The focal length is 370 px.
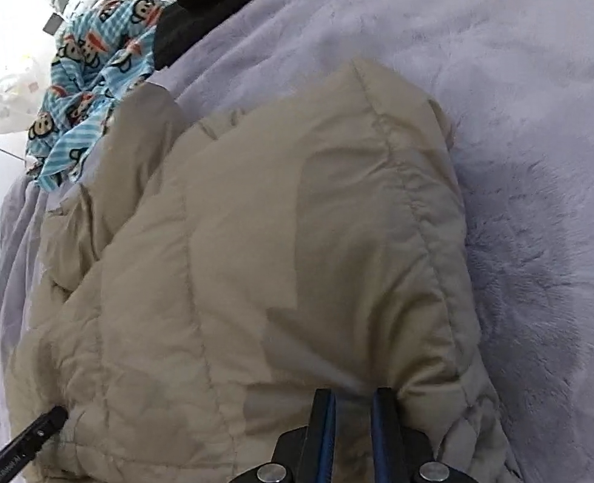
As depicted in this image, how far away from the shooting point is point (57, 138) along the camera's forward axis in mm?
576

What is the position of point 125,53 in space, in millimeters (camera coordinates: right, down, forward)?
(-280, -310, 504)

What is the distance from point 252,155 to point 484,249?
99mm

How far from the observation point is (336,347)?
111mm

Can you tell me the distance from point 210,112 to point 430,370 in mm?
279

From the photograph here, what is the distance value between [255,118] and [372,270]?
101 mm

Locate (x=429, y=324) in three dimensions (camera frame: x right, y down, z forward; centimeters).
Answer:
(3.6, 2.2, 9.6)

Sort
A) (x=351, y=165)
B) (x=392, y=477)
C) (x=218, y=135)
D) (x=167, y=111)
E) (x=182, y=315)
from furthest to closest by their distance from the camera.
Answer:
(x=167, y=111)
(x=218, y=135)
(x=182, y=315)
(x=351, y=165)
(x=392, y=477)

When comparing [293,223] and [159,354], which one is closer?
[293,223]

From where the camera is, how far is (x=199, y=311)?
0.490ft

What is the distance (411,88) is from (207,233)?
0.102 m

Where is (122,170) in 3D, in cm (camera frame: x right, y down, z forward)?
(-12.7, -5.5, 25.1)

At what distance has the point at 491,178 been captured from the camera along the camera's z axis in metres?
0.132

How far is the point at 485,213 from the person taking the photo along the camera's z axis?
128 millimetres

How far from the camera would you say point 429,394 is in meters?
0.090

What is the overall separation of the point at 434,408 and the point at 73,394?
9.91 inches

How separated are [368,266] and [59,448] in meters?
0.296

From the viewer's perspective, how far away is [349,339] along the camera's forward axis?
0.359 feet

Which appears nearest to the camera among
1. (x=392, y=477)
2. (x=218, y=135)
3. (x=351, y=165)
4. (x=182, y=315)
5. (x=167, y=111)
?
(x=392, y=477)

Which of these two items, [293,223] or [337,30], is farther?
[337,30]

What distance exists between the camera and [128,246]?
0.674 feet

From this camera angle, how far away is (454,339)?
93mm
